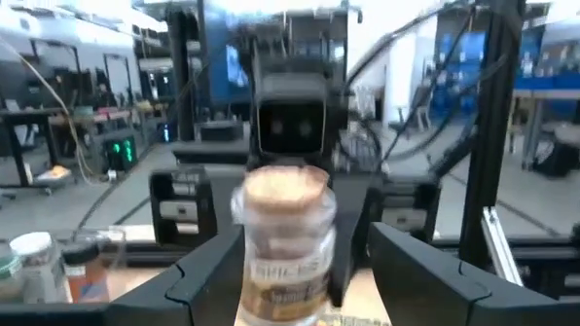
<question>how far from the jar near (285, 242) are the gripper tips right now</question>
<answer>0.3 in</answer>
